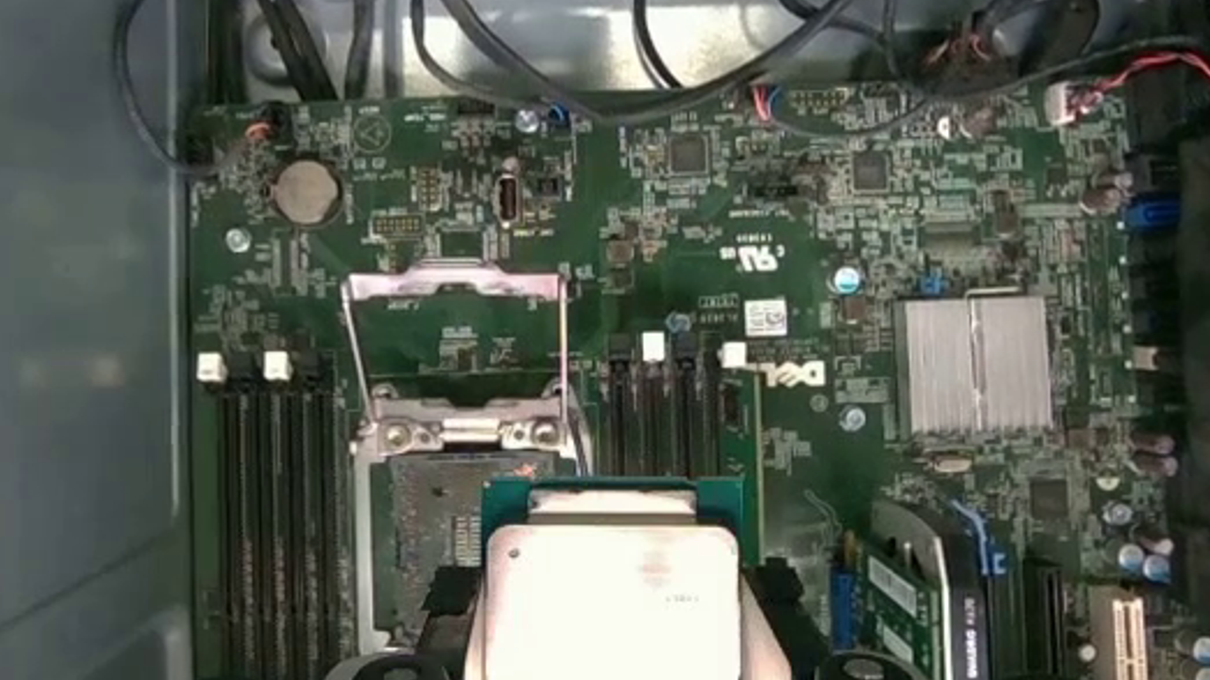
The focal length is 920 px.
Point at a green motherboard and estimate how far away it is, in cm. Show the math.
Location: (843, 320)
Edges: (200, 381), (1134, 404)
Apparent span = √((1134 − 200)² + (404 − 381)²) = 934 px
Actual span ≈ 29.2 cm
Distance = focal length × actual span / apparent span = 920 × 29.2 / 934 = 28.8 cm
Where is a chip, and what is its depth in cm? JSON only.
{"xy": [690, 146], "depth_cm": 29.5}
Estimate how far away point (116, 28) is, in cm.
25.8
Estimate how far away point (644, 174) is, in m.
0.30
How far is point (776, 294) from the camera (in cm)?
29.3
